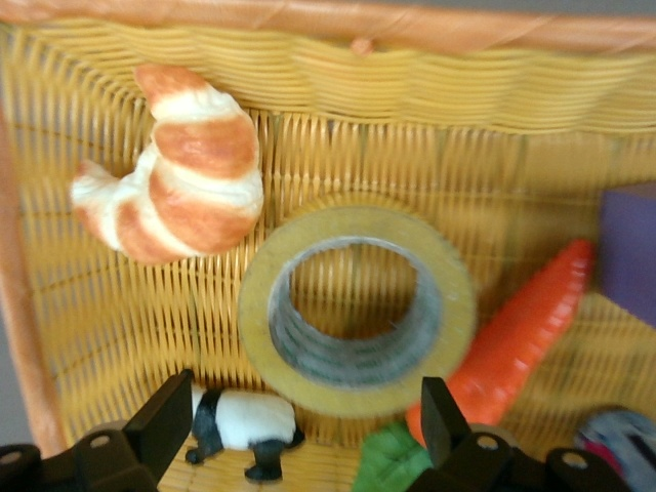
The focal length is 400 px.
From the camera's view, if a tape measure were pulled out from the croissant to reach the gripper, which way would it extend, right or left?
right
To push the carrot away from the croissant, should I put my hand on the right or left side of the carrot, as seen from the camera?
left
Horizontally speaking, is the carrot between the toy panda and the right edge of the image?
yes
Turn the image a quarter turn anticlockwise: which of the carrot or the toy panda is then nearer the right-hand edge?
the toy panda
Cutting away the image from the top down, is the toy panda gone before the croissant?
no
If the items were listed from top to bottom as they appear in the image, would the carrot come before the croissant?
no
